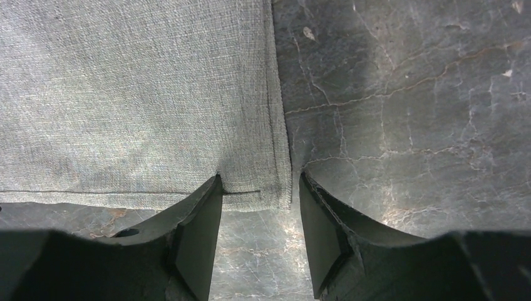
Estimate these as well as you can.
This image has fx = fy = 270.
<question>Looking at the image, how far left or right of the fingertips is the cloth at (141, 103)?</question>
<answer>left 6.5 centimetres</answer>
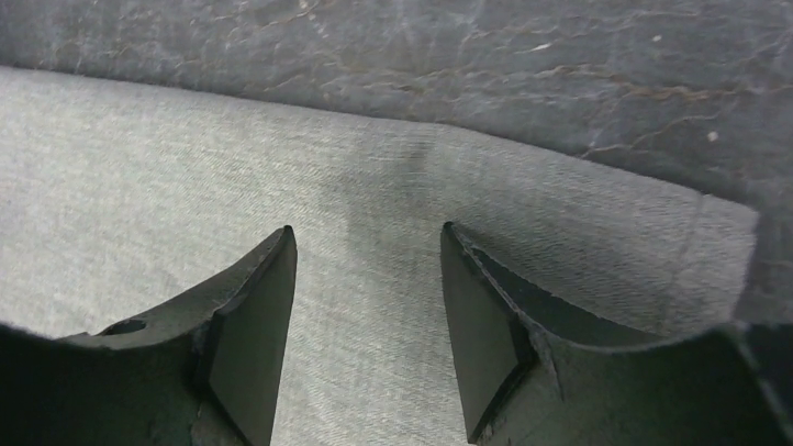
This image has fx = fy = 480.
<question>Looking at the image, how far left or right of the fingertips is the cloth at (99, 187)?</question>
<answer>left 14.2 centimetres</answer>
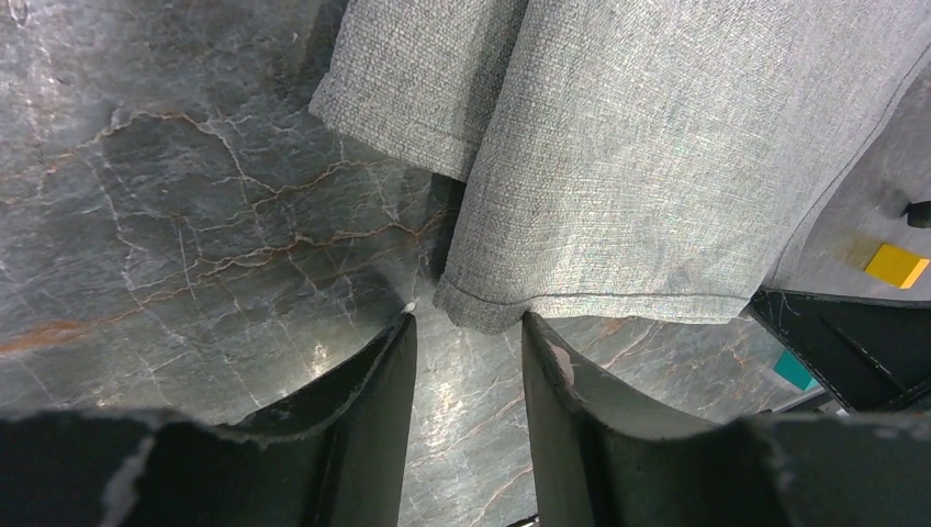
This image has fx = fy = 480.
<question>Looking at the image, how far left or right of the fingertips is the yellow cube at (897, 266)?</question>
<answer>right 32.2 centimetres</answer>
